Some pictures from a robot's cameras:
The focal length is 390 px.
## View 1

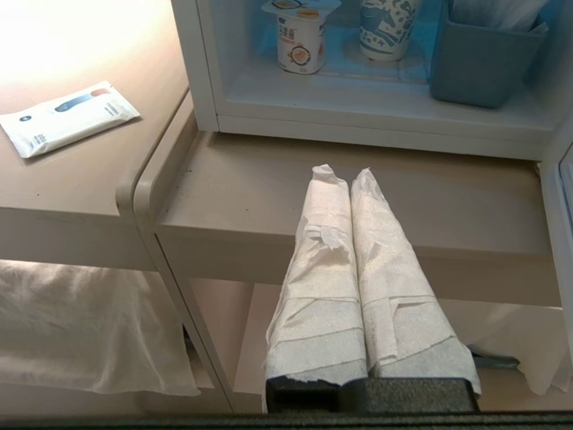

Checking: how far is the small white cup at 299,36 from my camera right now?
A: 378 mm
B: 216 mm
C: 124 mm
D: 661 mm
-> A
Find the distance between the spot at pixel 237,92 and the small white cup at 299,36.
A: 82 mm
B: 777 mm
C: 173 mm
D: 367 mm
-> A
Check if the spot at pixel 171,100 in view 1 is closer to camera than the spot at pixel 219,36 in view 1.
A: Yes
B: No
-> B
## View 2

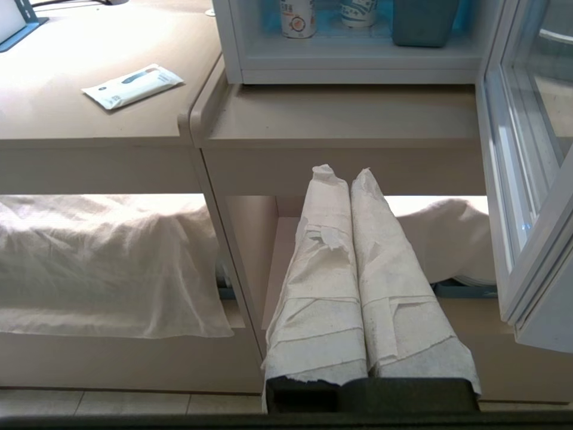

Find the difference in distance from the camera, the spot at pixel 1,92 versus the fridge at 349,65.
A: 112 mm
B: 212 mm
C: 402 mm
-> A
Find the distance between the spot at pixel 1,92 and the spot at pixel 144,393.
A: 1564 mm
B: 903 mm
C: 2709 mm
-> B
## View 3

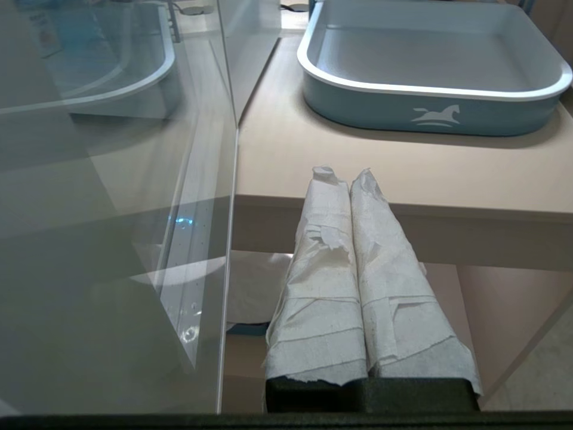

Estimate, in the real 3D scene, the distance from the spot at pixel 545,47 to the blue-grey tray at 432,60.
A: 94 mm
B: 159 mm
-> B
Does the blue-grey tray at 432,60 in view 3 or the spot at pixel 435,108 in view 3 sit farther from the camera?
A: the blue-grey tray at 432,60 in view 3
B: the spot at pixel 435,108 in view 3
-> A
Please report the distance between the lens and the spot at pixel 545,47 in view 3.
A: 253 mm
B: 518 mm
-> B
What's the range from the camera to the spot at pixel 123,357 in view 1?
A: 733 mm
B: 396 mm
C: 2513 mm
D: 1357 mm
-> A
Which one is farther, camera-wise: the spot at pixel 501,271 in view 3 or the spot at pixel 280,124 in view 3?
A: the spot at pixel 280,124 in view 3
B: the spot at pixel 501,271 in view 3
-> B
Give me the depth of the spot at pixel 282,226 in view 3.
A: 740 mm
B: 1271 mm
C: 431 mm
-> C
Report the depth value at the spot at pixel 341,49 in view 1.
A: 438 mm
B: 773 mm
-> A
